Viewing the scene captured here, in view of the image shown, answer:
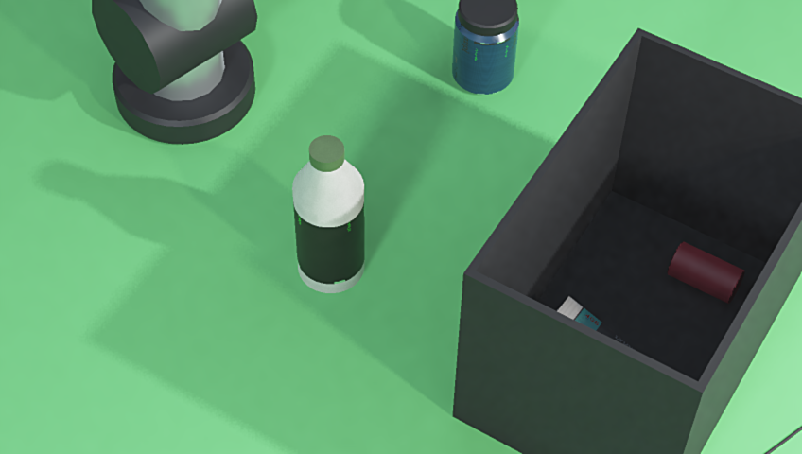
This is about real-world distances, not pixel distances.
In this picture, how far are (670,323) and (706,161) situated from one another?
0.151m

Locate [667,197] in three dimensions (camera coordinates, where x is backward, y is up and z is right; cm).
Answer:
(-150.7, 2.8, 25.0)

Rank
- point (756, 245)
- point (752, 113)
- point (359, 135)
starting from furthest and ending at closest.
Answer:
point (359, 135)
point (756, 245)
point (752, 113)

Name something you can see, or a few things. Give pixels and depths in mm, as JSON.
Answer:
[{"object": "bottle", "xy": [329, 218], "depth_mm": 1382}]

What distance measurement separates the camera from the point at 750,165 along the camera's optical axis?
141.4cm

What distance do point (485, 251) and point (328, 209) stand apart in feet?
0.631

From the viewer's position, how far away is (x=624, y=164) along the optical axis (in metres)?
1.506

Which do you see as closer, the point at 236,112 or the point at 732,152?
the point at 732,152

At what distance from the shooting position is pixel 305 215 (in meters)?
1.390

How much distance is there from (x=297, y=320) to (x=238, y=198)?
0.496 feet

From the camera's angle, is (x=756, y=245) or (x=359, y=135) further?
(x=359, y=135)

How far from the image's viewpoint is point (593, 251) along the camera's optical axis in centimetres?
150.3

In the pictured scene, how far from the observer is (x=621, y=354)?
3.885 ft

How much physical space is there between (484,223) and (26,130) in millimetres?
461

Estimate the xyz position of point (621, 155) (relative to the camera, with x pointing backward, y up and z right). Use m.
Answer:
(-1.499, 0.067, 0.206)

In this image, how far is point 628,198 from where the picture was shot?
1.539 meters

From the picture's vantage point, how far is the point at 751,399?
141.4cm

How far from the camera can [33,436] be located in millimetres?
1384
